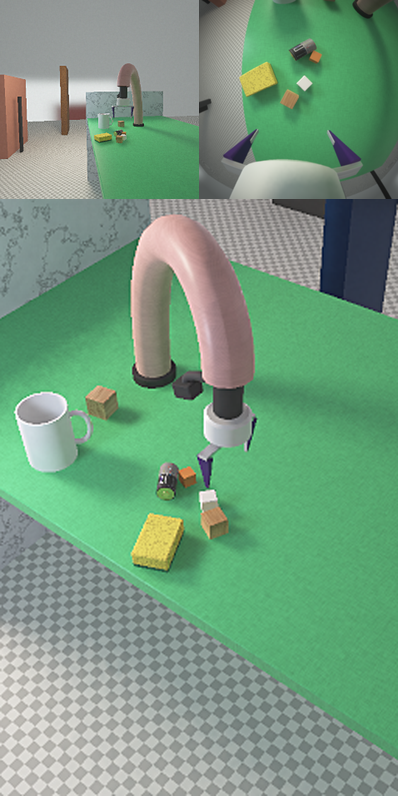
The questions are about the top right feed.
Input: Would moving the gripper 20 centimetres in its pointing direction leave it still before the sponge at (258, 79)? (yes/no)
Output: No.
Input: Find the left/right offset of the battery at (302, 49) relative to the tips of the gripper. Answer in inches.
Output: 0.8 inches right.
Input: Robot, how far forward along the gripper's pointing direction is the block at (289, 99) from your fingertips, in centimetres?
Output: Around 10.5 centimetres.
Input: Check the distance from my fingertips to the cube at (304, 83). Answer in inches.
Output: Around 5.0 inches.
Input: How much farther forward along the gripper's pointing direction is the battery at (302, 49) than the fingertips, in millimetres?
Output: Around 108 millimetres.
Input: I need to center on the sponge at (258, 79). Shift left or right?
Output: Left.
